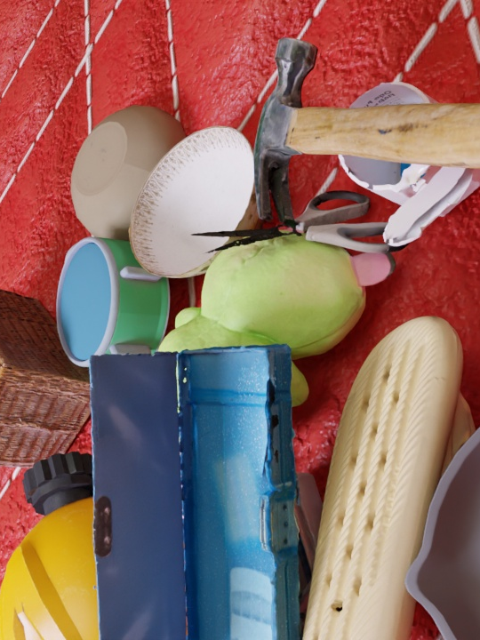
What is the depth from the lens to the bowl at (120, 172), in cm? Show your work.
Opposite edges: (159, 109), (89, 233)
Actual span across the line of sight ≈ 14.9 cm
Apparent span = sqrt((159 - 89)^2 + (233 - 109)^2) = 142 px
Focal length ≈ 820 px
Depth = focal length * actual span / apparent span = 820 * 14.9 / 142 = 86.0 cm
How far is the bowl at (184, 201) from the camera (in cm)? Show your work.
Opposite edges: (191, 133), (191, 277)
Actual span across the line of sight ≈ 12.7 cm
Apparent span = 277 - 133 = 144 px
Depth = focal length * actual span / apparent span = 820 * 12.7 / 144 = 72.3 cm
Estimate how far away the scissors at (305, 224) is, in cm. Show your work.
Opposite edges: (193, 234), (405, 245)
Actual span across the line of sight ≈ 16.0 cm
Apparent span = sqrt((405 - 193)^2 + (245 - 234)^2) = 212 px
Depth = focal length * actual span / apparent span = 820 * 16.0 / 212 = 61.9 cm
